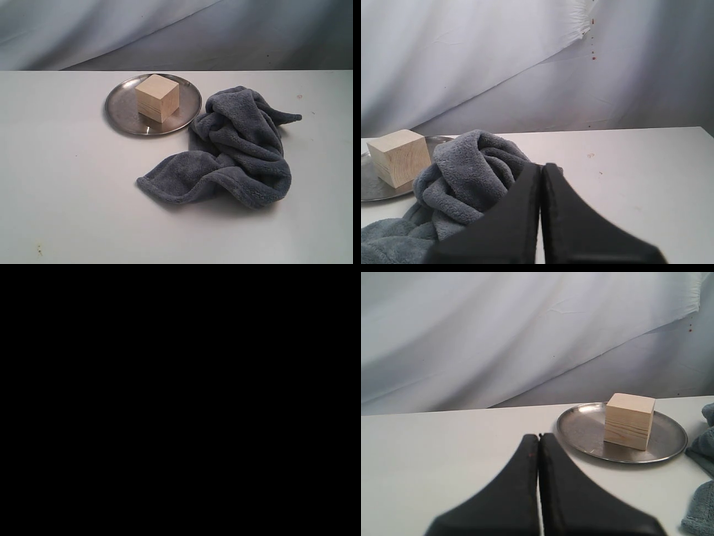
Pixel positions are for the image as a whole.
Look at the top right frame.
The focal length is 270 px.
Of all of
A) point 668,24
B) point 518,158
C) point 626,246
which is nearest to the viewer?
point 626,246

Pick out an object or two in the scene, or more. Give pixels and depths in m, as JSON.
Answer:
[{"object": "towel", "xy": [465, 175], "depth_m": 0.371}, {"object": "cube", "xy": [399, 157], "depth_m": 0.521}]

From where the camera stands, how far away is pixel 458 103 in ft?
3.208

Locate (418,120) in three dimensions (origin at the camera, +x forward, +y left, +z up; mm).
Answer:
(1009, 436, 3)

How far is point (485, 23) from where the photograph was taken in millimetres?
864

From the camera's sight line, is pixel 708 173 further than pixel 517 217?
Yes

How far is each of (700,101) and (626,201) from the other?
62.0 centimetres

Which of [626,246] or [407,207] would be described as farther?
[407,207]

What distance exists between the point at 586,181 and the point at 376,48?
81.8 centimetres

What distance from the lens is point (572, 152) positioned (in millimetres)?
604

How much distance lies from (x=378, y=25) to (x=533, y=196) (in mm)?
988

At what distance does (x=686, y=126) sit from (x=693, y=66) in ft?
0.658

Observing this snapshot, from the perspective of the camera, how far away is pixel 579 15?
0.824 meters

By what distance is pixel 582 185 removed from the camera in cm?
48.8

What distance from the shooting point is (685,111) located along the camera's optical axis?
35.68 inches

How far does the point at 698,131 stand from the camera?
0.661 m

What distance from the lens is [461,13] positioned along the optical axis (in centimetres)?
85.6

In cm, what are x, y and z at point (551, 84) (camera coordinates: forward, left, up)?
(92.8, -5.0, 12.5)
